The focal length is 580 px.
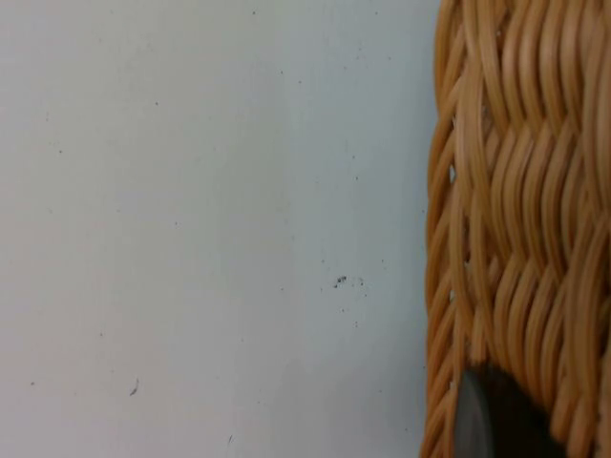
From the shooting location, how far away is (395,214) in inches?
11.04

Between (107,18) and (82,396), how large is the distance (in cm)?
12.6

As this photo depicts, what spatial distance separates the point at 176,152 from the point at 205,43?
0.04 meters

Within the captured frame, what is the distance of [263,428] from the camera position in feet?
0.81

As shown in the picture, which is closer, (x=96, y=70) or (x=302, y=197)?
(x=96, y=70)

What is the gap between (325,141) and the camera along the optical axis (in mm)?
255

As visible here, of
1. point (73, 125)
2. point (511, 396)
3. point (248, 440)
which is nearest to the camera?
point (511, 396)

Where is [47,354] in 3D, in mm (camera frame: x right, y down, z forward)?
(-85, 37, 191)

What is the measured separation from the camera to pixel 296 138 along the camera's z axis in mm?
246

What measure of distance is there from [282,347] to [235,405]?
0.100 feet

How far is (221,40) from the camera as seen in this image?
0.22m

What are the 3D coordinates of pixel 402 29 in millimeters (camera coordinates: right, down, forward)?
(43, -97, 272)

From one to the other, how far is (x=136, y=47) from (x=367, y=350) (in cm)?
16.7

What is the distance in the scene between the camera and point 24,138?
18.2cm

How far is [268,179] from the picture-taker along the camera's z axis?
0.24 meters

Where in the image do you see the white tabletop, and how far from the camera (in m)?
(191, 191), 0.218 m

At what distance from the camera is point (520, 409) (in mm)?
94

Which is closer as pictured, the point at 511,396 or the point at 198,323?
the point at 511,396
